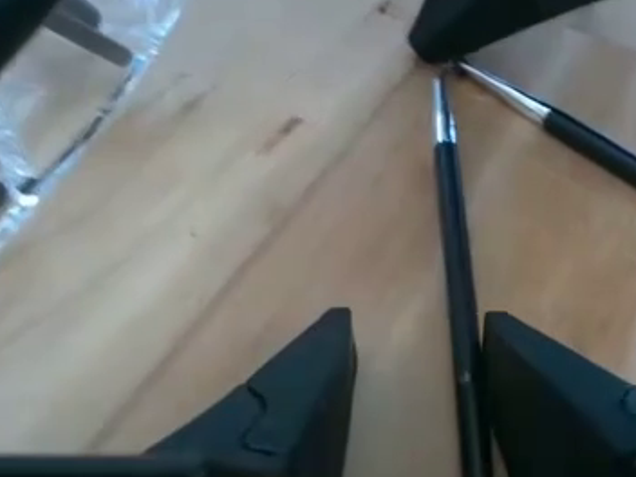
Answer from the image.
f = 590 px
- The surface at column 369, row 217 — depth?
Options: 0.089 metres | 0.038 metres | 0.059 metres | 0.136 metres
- 0.136 metres
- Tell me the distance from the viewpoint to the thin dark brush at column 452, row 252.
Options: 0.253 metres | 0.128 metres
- 0.128 metres
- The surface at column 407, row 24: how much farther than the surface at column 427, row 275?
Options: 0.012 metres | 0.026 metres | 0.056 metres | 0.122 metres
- 0.056 metres
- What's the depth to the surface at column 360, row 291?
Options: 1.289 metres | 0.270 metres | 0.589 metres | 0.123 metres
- 0.123 metres
